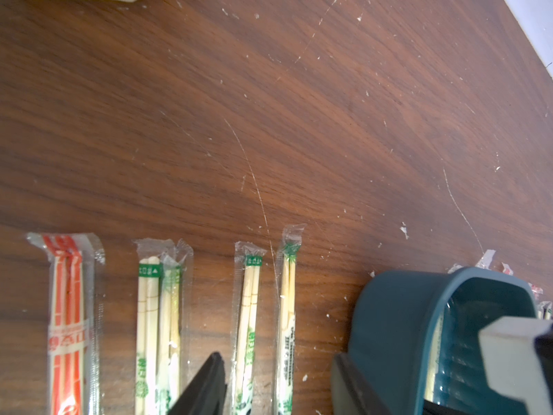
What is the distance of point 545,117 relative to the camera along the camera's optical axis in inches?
15.33

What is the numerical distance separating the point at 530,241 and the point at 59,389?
550 millimetres

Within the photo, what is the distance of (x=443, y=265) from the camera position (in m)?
0.243

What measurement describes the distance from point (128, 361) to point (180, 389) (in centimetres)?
3.2

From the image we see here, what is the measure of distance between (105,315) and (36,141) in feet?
0.257

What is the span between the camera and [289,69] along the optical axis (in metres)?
0.164

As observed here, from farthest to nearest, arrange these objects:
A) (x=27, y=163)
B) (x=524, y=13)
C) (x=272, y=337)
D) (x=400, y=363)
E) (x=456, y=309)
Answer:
(x=524, y=13)
(x=456, y=309)
(x=272, y=337)
(x=400, y=363)
(x=27, y=163)

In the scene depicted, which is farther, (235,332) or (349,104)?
(349,104)

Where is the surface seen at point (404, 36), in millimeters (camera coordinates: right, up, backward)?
(118, 146, -224)

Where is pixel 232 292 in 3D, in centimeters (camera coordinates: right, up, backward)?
(-2.7, -4.8, -13.7)

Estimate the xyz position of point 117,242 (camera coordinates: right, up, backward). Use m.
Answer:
(-0.078, -0.017, -0.113)

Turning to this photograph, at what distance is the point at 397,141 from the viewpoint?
21.5cm

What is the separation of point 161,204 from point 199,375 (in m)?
0.080

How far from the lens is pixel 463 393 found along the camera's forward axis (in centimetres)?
21.1

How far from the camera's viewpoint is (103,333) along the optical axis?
10.8 centimetres

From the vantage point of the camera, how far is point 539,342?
0.089 m

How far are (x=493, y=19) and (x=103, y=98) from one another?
43.8 cm

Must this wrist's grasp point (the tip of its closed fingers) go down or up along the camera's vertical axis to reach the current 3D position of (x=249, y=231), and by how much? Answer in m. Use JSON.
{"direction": "up", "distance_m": 0.043}

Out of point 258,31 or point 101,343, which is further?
point 258,31

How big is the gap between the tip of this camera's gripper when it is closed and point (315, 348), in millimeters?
87

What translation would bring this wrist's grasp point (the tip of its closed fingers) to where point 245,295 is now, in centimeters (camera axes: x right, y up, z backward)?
(-1.9, 0.7, -4.7)

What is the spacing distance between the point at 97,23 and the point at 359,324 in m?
0.220

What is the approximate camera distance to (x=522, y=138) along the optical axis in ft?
1.134

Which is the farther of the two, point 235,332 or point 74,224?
point 235,332

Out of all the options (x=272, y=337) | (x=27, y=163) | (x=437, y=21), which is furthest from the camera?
(x=437, y=21)

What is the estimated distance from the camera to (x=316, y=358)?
6.43 inches

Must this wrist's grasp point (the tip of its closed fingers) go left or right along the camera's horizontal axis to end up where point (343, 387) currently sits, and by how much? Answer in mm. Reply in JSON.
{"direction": "right", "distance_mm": 22}
